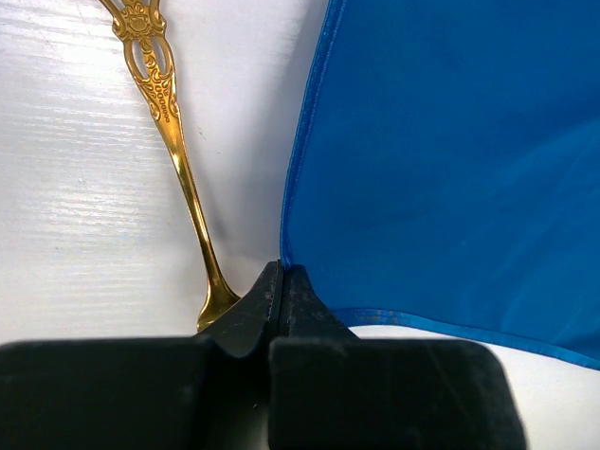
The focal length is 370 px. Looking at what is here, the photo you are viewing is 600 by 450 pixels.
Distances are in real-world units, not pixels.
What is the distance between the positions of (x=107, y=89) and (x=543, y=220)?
0.704 feet

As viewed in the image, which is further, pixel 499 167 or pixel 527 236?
pixel 527 236

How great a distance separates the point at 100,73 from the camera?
0.130 meters

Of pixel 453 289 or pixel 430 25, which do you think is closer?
pixel 430 25

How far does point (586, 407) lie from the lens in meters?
0.290

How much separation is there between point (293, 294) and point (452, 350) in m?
0.076

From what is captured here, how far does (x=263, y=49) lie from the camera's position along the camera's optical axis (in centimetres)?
13.7

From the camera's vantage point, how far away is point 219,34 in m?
0.132

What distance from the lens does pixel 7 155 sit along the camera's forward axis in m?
0.134

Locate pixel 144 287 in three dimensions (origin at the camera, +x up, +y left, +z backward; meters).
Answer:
(-0.028, 0.071, -0.168)

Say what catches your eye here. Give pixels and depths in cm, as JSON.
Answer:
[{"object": "golden utensil", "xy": [176, 138], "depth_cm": 13.9}, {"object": "napkin", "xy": [450, 157], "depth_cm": 16.9}]

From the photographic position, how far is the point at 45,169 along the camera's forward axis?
139 mm

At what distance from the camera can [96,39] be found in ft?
0.411

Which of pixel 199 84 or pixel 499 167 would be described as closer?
pixel 199 84

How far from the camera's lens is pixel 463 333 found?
222mm

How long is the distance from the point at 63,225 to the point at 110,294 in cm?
3.6

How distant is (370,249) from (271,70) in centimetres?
9.3

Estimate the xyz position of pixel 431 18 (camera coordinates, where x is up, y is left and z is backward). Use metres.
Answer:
(0.079, -0.050, -0.141)
